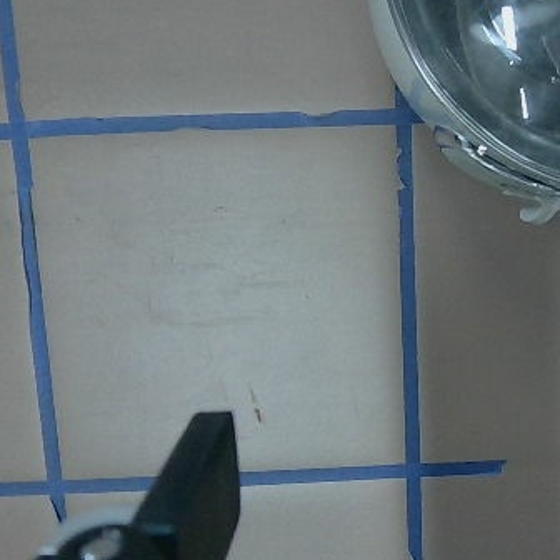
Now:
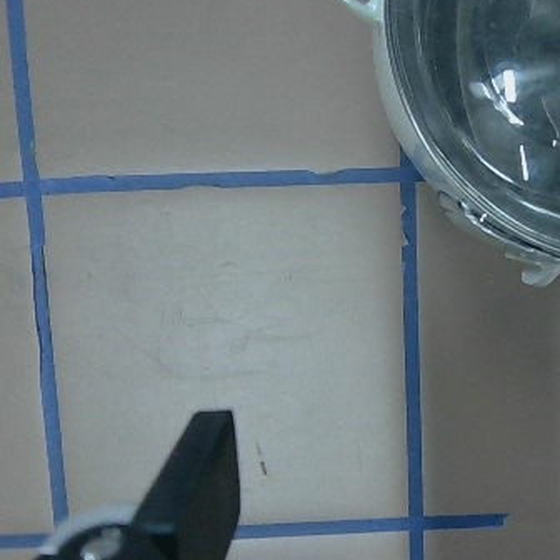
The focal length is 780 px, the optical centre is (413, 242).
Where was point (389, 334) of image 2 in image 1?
[384, 279]
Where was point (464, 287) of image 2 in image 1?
[461, 231]
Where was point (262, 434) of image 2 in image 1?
[257, 381]
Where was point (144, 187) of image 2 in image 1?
[133, 129]
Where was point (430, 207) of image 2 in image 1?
[426, 149]
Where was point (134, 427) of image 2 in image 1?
[126, 374]
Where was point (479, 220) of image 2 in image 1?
[477, 153]
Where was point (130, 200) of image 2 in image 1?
[119, 143]
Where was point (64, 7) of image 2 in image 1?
out of view
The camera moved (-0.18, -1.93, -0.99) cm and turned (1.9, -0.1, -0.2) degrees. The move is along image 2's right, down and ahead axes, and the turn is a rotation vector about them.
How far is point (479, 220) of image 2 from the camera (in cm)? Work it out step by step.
Same point in image 1: (477, 153)
Lens distortion: small
With the camera's turn undone = (477, 153) rotated by (-1.9, 0.1, 0.2) degrees = (478, 179)
Disparity in y = 179 - 220 = -41 px
Pixels from centre = 179 - 242 = -63 px
Depth = (focal length * move down - pixels from centre * move ahead) / disparity = (780 * (-1.93) - (-63) * (-0.99)) / (-41) = (-1505.4 - 62.37) / (-41) = -1567.77 / (-41) = 38.2 cm
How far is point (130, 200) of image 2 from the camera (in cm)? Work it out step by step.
Same point in image 1: (119, 143)
Lens distortion: small
With the camera's turn undone = (119, 143) rotated by (-1.9, 0.1, 0.2) degrees = (122, 168)
Disparity in y = 168 - 200 = -32 px
Pixels from centre = 168 - 242 = -74 px
Depth = (focal length * move down - pixels from centre * move ahead) / disparity = (780 * (-1.93) - (-74) * (-0.99)) / (-32) = (-1505.4 - 73.26) / (-32) = -1578.66 / (-32) = 49.3 cm
